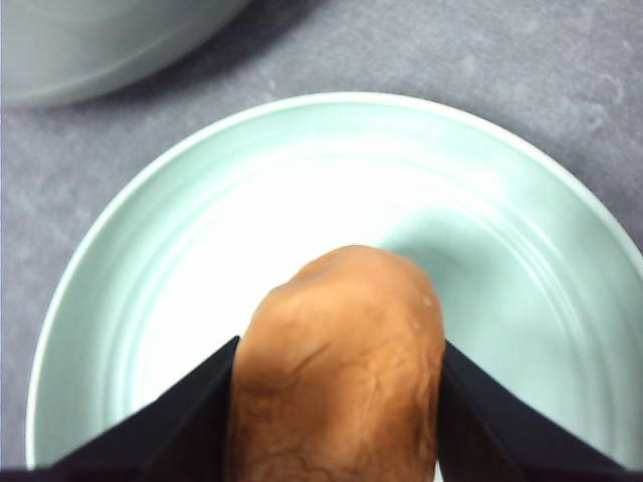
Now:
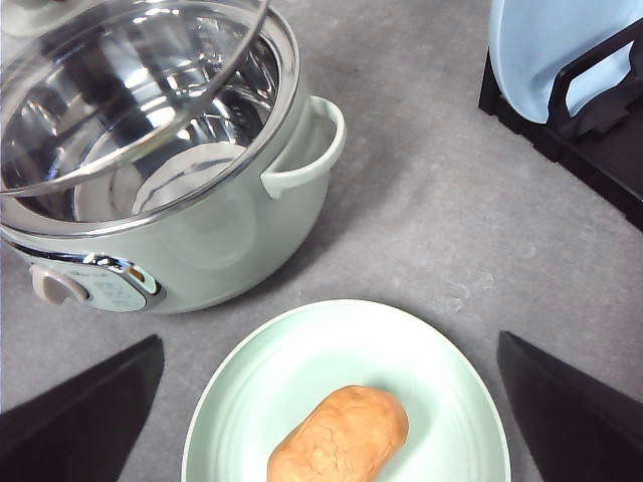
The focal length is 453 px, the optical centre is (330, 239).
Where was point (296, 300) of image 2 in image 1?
[266, 97]
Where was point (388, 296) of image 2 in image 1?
[449, 95]
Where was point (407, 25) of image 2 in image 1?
out of view
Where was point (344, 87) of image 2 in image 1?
out of view
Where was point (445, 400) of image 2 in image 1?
[550, 308]
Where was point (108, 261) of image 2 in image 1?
out of view
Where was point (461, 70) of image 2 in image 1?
out of view
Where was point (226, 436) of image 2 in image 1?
[126, 339]
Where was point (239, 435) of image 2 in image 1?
[150, 338]
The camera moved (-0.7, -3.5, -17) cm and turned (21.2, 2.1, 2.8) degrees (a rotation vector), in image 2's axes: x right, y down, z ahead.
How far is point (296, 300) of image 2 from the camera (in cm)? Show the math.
Match in image 1: (266, 97)
Lens distortion: small
Without the rotation = (266, 97) rotated by (-21.2, -2.1, -2.8) degrees = (249, 272)
Shift in x = 249 − 296 = -47 px
Pixels from centre = 249 − 330 = -81 px
Depth = (focal length × move right − pixels from centre × move ahead) ÷ shift = (453 × (-0.7) − (-81) × (-17)) ÷ (-47) = (-317.1 − 1377) ÷ (-47) = -1694.1 ÷ (-47) = 36.0 cm
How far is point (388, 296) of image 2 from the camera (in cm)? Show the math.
Match in image 1: (449, 95)
Lens distortion: small
Without the rotation = (449, 95) rotated by (-21.2, -2.1, -2.8) degrees = (423, 263)
Shift in x = 423 − 388 = 35 px
Pixels from centre = 423 − 330 = 93 px
Depth = (focal length × move right − pixels from centre × move ahead) ÷ shift = (453 × (-0.7) − 93 × (-17)) ÷ 35 = (-317.1 − (-1581)) ÷ 35 = 1263.9 ÷ 35 = 36.1 cm
